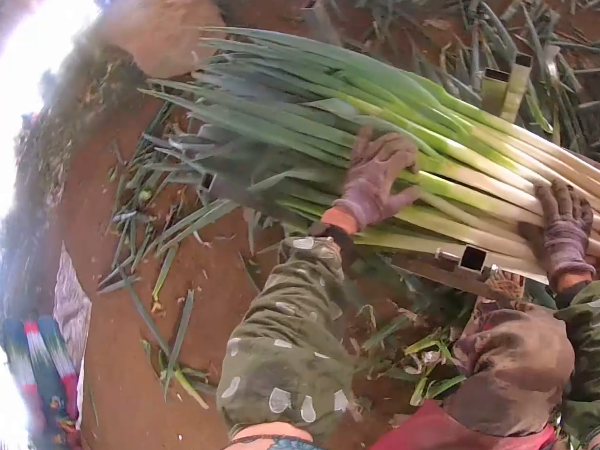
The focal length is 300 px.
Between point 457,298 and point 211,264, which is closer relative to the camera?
point 457,298

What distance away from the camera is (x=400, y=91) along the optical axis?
1.444 feet

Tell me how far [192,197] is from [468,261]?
100.8 centimetres

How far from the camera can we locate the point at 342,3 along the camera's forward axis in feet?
3.217

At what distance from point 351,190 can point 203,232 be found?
730 millimetres

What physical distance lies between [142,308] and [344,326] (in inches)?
35.65

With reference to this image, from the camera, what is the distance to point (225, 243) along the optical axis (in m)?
0.970

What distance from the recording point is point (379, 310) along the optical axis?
0.722 meters

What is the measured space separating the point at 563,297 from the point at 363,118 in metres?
0.402

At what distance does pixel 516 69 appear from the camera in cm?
27.6

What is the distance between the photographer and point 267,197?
0.521 metres

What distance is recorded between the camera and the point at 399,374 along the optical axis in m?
0.650

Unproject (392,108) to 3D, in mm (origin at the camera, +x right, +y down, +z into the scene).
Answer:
(143, -190, 440)

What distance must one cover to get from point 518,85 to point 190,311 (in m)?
1.117

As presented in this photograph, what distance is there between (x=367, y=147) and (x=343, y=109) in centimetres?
9.0

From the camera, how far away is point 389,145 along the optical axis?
1.343 ft

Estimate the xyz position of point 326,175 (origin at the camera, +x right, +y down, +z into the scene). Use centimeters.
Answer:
(4.2, -7.9, 47.2)

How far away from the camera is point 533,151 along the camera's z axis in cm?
36.9

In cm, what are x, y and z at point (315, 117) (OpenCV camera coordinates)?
(2.0, -17.7, 47.4)
